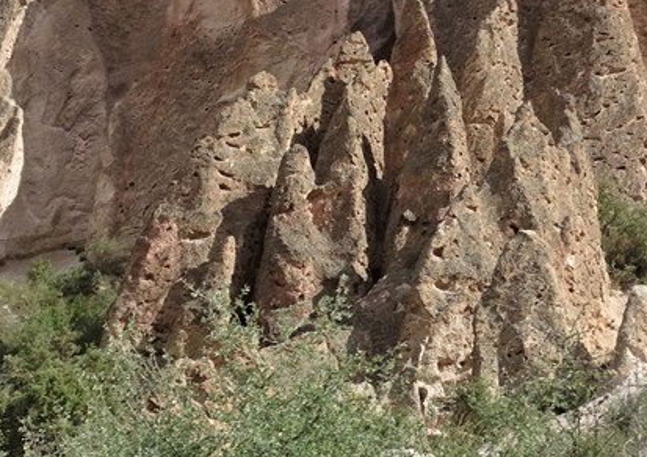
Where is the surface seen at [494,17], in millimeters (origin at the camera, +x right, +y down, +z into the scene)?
(2353, -2908, 16666)

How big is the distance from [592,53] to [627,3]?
2271mm

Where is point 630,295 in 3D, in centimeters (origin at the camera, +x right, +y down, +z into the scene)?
(309, 66, 1252)

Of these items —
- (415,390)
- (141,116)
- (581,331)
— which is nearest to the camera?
(415,390)

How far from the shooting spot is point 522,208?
12776 millimetres

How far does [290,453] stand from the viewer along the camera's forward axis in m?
6.17

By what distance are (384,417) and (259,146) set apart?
8303mm

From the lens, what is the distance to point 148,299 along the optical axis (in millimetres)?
13560

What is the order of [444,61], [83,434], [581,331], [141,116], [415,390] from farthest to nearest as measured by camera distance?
[141,116]
[444,61]
[581,331]
[415,390]
[83,434]

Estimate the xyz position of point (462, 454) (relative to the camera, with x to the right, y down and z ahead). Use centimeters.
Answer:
(78, 127, 703)

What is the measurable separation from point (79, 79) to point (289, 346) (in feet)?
57.4

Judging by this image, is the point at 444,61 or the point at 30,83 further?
the point at 30,83

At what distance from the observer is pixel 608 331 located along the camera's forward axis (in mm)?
12856

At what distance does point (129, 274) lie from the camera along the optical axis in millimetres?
13831

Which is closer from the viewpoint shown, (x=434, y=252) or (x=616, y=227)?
(x=434, y=252)

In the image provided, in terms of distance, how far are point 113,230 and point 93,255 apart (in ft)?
3.98

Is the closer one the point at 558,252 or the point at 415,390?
the point at 415,390

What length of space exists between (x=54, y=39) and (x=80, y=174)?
308 cm

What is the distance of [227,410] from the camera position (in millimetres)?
6906

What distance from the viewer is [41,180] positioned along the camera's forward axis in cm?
2246

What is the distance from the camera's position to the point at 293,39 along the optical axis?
2214 cm

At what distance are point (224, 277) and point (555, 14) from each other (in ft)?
22.9

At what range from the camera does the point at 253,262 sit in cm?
1349
